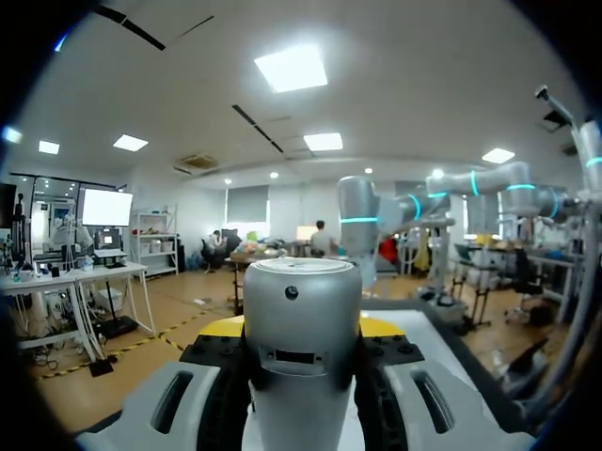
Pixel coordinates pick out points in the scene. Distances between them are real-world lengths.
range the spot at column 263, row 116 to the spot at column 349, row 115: 1.2 meters
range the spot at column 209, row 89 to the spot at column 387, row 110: 2.2 meters
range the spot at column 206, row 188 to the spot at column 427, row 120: 5.8 meters
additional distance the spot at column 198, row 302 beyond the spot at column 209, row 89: 1.0 meters
